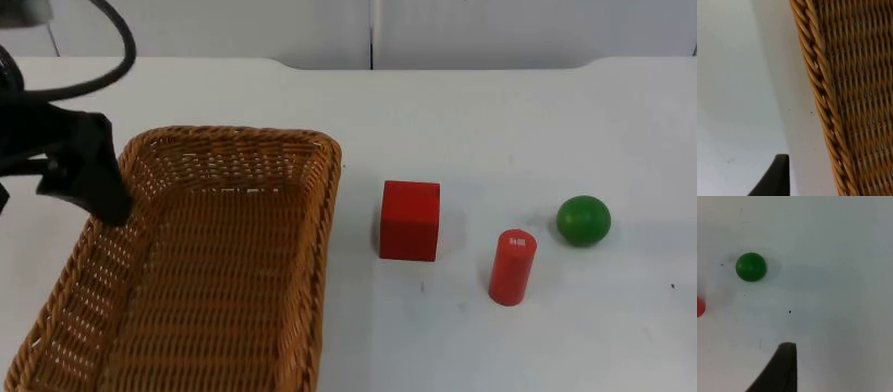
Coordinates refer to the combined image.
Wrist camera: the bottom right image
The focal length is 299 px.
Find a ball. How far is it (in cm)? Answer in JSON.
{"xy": [751, 266], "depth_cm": 43.2}
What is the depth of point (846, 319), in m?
0.44
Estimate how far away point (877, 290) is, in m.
0.46
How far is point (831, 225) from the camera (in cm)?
50.7
